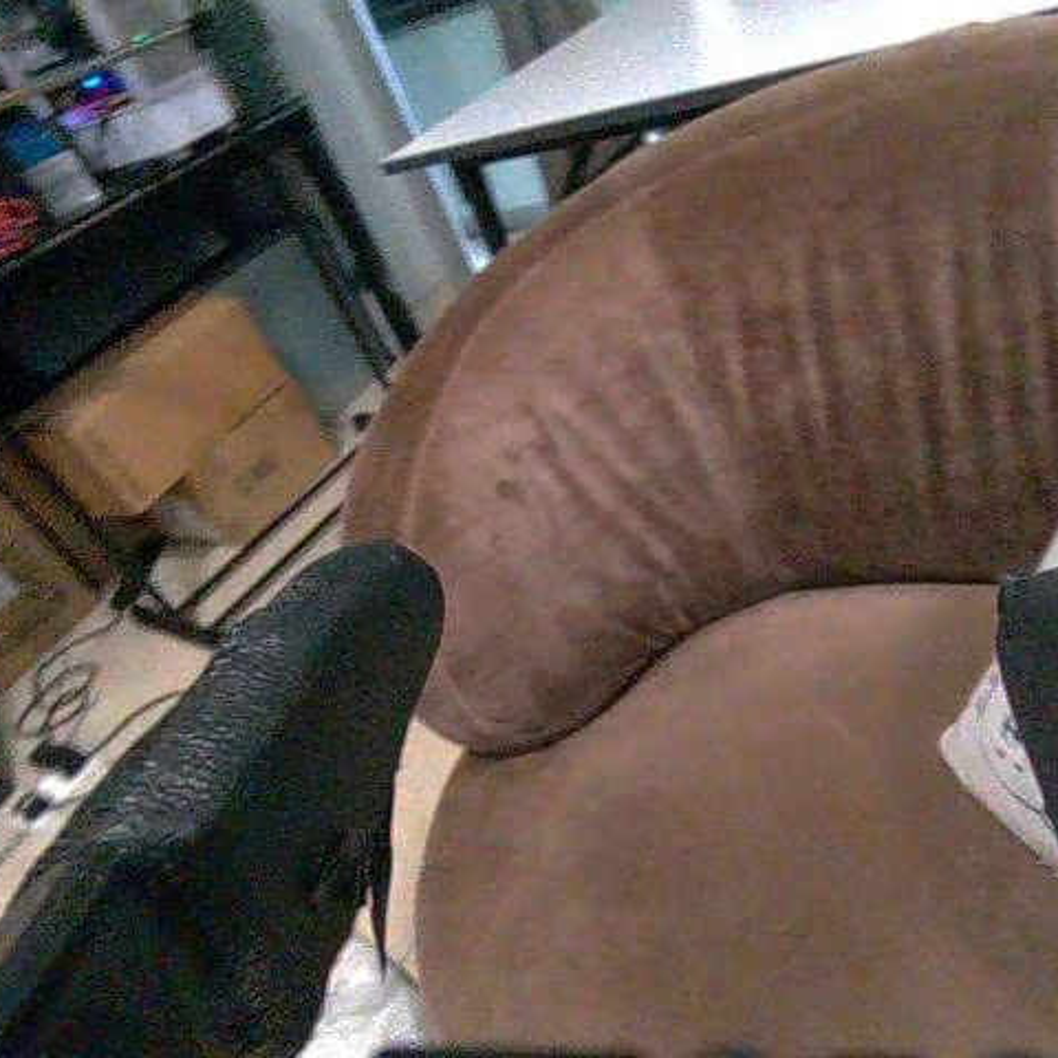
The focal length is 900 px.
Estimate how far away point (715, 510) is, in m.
0.73
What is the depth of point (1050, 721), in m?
0.09
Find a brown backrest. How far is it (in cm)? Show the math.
Position in the image: (829, 342)
Edges: (778, 89), (959, 579)
Apparent span = √((959 − 778)² + (579 − 89)²) = 522 px
Physical span ≈ 40.5 cm
Distance from the camera = focal length × physical span / apparent span = 900 × 40.5 / 522 = 69.8 cm
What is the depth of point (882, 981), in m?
0.48
